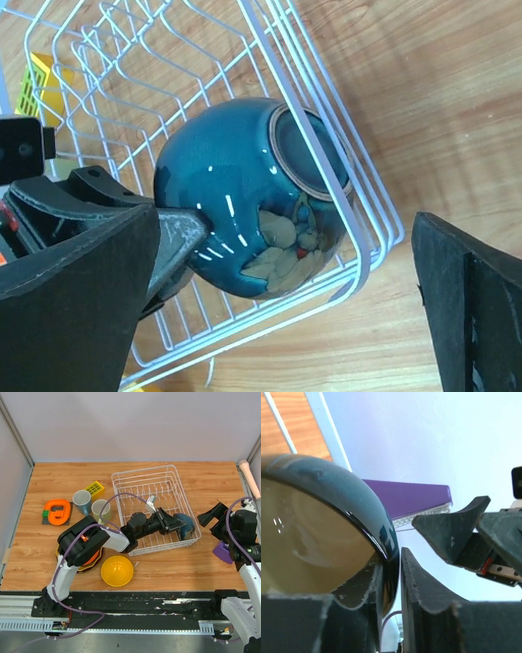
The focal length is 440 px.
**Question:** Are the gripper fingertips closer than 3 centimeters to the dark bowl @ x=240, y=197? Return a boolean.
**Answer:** False

